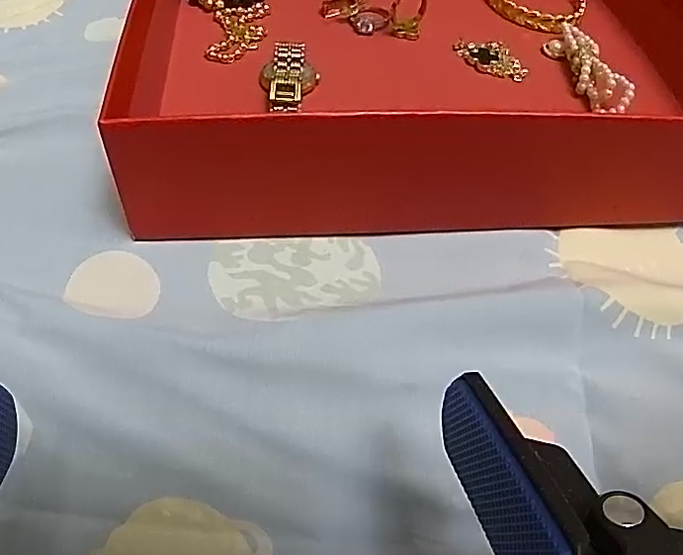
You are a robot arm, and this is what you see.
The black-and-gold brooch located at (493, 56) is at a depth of 25.5 cm.
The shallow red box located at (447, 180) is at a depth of 17.7 cm.
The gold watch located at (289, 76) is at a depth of 22.5 cm.
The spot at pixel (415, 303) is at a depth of 18.2 cm.
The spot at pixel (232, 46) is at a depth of 25.0 cm.
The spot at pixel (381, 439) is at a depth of 15.6 cm.
